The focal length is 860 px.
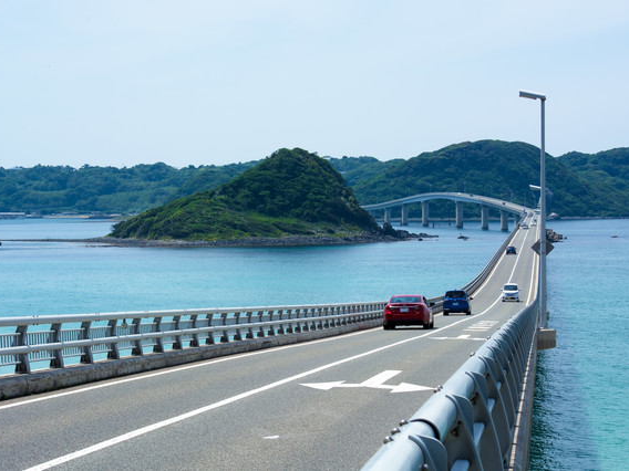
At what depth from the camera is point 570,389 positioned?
3646 cm

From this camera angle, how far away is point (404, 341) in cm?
2930

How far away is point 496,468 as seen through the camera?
6057 mm

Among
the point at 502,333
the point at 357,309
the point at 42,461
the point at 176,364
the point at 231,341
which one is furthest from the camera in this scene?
the point at 357,309

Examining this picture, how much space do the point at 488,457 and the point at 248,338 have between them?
65.6ft

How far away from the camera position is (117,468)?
8.31m

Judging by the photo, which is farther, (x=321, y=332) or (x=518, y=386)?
(x=321, y=332)

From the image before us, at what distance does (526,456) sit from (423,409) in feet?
30.7

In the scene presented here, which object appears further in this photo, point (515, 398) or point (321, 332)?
point (321, 332)

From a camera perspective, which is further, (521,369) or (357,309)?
(357,309)

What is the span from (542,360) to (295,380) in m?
31.9

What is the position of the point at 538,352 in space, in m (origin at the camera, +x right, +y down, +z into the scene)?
(12.22, 6.37, 46.75)

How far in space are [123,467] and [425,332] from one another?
28.4m

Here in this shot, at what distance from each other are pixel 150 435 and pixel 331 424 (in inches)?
96.8

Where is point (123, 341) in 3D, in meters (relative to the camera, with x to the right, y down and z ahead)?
(-3.82, 2.12, 17.07)

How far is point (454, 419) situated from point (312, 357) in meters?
17.6

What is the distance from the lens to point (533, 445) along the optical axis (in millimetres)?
24691

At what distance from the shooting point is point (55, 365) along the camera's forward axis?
1474cm

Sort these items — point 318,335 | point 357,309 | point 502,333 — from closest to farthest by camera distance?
point 502,333 < point 318,335 < point 357,309

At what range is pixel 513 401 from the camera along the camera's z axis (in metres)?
10.9

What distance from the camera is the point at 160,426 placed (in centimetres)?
1070

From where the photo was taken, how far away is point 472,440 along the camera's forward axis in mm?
4618

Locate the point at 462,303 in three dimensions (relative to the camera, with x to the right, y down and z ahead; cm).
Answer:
(998, 460, 5789)
